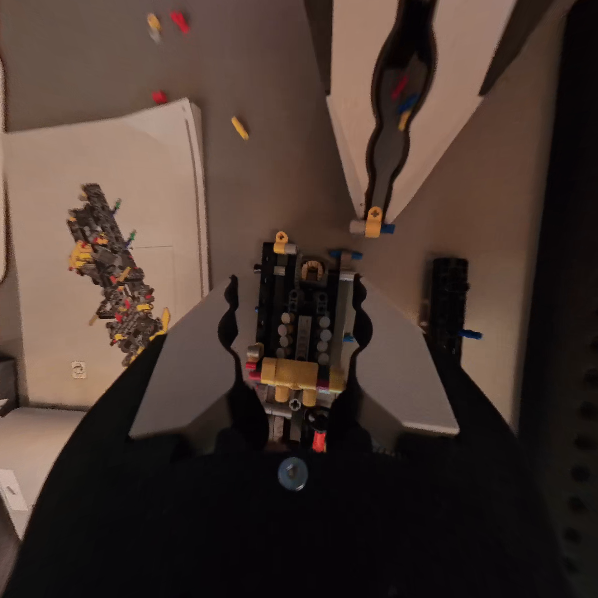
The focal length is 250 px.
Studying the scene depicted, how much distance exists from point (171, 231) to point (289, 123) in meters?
0.129

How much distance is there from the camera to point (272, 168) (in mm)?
199

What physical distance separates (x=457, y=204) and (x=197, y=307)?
0.190 m

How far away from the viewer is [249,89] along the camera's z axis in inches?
7.73

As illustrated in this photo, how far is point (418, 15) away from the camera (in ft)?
0.388

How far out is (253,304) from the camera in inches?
8.25

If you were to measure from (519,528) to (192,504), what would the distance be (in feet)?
0.196

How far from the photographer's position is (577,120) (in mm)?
156

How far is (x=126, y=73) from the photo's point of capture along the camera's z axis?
0.209m

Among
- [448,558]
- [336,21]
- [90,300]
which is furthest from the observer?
[90,300]

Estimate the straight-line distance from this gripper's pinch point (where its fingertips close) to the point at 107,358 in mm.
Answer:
202

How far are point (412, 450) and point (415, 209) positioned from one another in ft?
0.571

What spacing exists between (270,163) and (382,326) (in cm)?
16.6

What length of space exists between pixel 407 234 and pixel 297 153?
0.105 m

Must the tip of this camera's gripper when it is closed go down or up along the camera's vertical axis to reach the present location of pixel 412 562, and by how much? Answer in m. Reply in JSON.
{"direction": "down", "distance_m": 0.056}

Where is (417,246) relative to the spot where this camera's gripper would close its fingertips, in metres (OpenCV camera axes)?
(0.089, -0.025, 0.036)

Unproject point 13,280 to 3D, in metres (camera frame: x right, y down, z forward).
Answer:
(-0.274, -0.018, 0.241)

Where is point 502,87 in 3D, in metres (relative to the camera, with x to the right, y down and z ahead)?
(0.139, -0.145, 0.172)

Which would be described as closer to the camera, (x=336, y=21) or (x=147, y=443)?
(x=147, y=443)

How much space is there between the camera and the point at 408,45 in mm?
129

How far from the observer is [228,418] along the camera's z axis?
0.230 feet

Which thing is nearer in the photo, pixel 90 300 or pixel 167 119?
pixel 167 119

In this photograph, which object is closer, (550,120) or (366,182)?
(366,182)

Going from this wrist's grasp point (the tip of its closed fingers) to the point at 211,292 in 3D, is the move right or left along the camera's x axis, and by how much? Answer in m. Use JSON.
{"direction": "left", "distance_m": 0.040}

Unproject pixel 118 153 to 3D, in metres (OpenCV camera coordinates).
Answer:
(-0.154, -0.124, 0.214)

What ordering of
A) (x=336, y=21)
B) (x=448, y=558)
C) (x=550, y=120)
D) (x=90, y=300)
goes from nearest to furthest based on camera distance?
(x=448, y=558)
(x=336, y=21)
(x=550, y=120)
(x=90, y=300)

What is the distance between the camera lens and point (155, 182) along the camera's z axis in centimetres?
21.2
